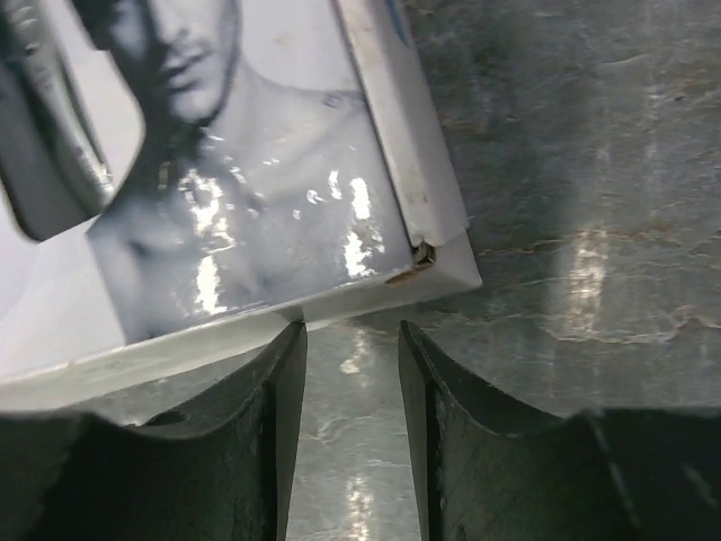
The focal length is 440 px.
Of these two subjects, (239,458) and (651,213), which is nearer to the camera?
(239,458)

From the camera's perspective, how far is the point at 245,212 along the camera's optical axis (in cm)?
10.7

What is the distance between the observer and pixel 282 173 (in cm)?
10.3

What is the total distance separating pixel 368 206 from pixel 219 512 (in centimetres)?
6.6

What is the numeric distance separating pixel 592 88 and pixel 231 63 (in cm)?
10.0

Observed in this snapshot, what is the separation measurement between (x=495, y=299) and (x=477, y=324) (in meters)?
0.011

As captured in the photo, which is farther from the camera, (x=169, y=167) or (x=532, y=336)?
(x=532, y=336)

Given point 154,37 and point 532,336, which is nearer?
point 154,37

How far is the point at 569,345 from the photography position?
5.56 inches

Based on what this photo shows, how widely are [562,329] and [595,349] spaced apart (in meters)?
0.011

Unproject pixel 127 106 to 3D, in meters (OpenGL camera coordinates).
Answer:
(-0.059, 0.042, -0.111)

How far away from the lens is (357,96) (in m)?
0.095

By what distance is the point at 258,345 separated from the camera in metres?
0.174

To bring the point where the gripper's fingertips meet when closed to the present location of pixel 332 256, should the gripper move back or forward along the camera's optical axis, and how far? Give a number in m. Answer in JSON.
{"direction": "back", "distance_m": 0.047}

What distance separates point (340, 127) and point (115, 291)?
0.075m

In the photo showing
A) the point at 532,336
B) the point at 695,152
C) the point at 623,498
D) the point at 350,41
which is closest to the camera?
the point at 623,498

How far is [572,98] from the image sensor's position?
0.421ft

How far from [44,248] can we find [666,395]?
190mm

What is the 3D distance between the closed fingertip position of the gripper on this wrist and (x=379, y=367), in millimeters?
26

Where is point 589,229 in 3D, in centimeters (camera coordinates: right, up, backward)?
(7.0, 1.3, -13.3)

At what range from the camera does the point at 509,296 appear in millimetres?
145

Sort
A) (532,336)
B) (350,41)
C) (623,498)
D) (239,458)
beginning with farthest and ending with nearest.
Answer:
(532,336)
(350,41)
(239,458)
(623,498)

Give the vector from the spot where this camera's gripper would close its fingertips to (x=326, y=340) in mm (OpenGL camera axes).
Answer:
(-11, -6, -24)

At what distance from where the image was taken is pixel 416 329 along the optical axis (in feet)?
0.446

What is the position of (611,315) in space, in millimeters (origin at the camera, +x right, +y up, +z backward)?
(78, -13, -135)

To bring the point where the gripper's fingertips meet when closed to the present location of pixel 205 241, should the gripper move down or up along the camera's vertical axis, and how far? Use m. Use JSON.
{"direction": "up", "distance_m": 0.028}

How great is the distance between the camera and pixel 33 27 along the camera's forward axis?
0.118 meters
